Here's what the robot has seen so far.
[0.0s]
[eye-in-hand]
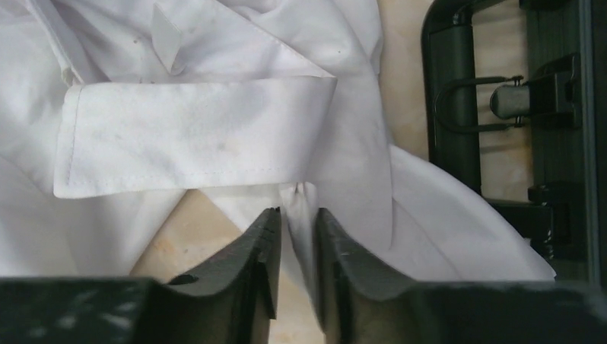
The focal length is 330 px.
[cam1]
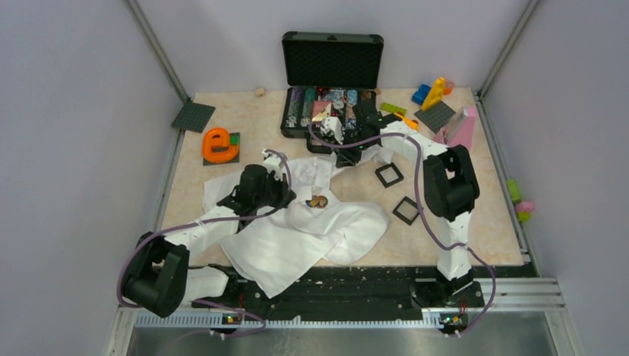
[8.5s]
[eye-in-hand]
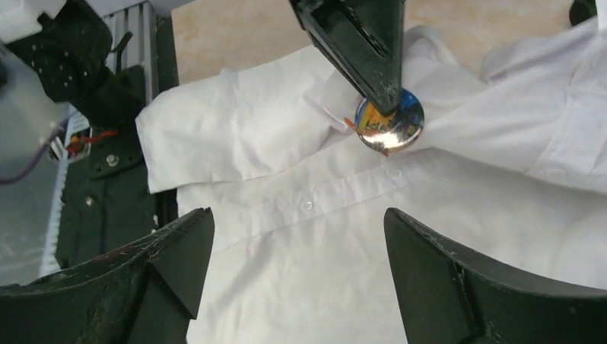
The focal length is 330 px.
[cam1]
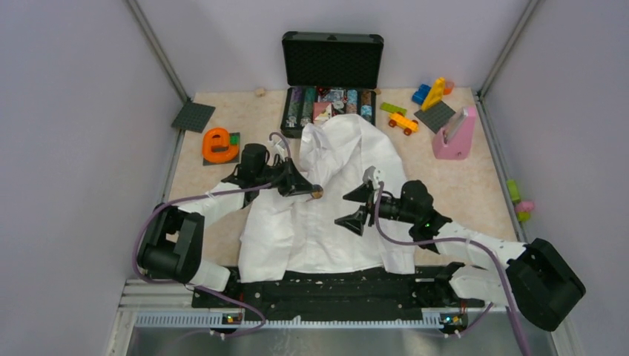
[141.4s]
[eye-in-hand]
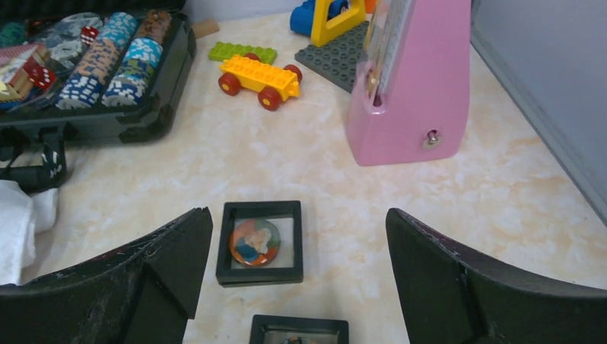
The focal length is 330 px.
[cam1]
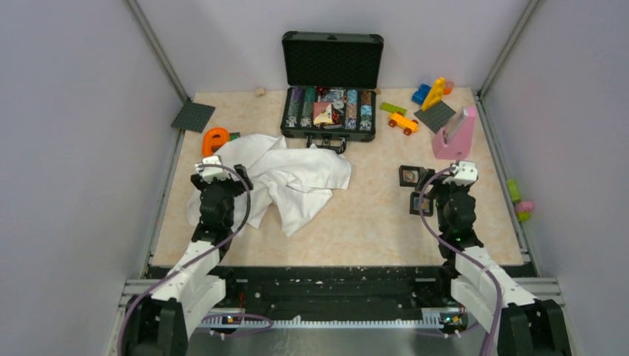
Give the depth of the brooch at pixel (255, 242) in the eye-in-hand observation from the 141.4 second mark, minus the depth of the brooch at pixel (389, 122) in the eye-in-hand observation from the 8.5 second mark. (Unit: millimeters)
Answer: 71 millimetres.
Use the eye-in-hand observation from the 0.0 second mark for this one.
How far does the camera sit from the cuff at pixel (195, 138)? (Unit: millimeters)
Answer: Roughly 138 millimetres.
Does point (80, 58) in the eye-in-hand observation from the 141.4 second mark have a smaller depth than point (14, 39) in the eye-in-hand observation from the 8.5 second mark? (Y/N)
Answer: N.
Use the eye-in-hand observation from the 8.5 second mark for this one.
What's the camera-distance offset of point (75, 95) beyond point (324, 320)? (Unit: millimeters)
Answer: Roughly 99 millimetres.
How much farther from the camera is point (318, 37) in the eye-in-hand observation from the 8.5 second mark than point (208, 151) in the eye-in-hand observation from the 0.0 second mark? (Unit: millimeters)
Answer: 67 millimetres.
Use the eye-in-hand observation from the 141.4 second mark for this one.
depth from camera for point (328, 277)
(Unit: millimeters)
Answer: Roughly 274 millimetres.
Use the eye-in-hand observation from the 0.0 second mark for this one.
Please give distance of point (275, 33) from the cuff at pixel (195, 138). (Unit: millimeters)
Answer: Roughly 65 millimetres.
